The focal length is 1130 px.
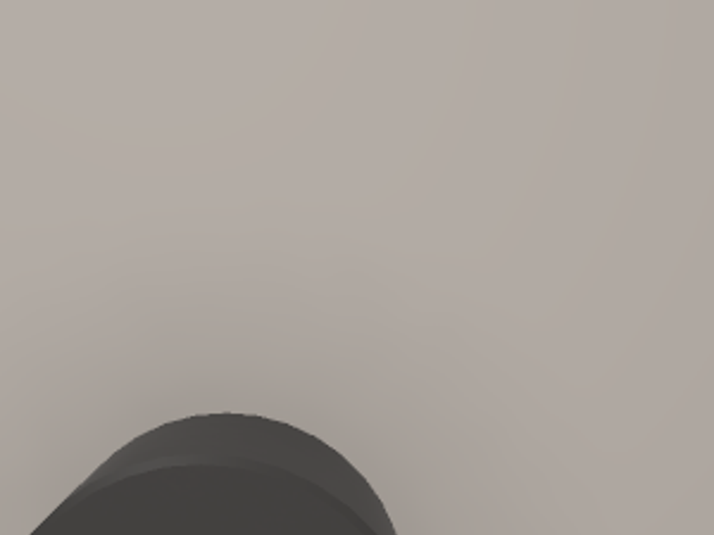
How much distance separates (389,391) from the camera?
19.2cm

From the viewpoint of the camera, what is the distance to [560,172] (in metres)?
0.193

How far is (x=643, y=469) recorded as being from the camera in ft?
0.636

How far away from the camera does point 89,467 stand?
19.0cm

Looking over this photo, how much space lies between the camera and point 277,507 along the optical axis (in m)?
0.148

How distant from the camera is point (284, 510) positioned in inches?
5.81
